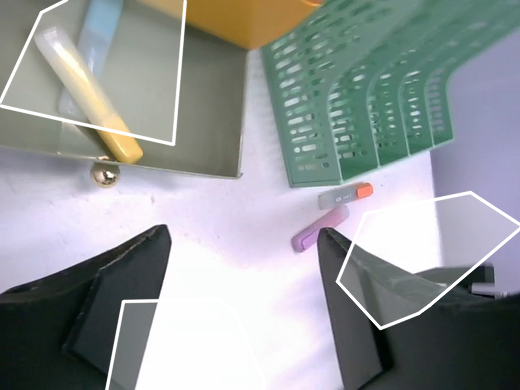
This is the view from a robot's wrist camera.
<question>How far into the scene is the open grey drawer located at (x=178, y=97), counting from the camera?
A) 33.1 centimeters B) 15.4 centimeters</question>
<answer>A) 33.1 centimeters</answer>
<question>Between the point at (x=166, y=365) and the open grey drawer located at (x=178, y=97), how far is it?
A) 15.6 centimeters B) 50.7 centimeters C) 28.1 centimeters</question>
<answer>C) 28.1 centimeters</answer>
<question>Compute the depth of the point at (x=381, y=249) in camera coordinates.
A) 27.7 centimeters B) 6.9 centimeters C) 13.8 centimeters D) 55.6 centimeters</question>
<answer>D) 55.6 centimeters</answer>
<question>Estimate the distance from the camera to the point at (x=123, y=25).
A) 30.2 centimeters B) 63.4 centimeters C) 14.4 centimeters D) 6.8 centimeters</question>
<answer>A) 30.2 centimeters</answer>
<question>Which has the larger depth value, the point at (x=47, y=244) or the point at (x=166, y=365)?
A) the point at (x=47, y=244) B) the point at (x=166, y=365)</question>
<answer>B) the point at (x=166, y=365)</answer>
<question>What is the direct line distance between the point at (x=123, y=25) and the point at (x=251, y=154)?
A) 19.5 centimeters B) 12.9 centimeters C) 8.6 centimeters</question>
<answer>A) 19.5 centimeters</answer>
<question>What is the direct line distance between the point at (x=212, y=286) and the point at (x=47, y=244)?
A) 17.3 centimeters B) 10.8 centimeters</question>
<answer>A) 17.3 centimeters</answer>
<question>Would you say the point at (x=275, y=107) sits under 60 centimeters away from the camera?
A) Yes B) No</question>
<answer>A) Yes</answer>
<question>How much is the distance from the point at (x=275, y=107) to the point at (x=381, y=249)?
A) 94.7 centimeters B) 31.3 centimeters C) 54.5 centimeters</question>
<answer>B) 31.3 centimeters</answer>
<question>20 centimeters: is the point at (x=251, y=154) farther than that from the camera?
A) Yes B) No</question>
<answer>A) Yes</answer>
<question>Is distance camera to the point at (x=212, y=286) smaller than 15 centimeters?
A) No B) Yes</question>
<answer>A) No</answer>
